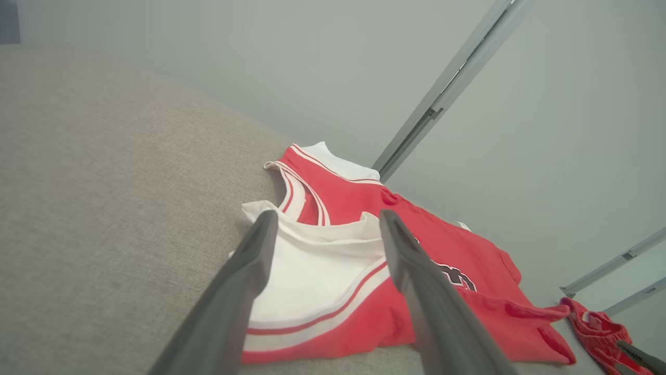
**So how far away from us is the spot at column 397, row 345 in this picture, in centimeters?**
around 19.6cm

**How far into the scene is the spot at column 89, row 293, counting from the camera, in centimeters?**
around 13.0cm

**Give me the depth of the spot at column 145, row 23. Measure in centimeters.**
around 51.5cm

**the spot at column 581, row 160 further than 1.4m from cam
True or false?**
false

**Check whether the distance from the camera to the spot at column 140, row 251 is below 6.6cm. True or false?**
false

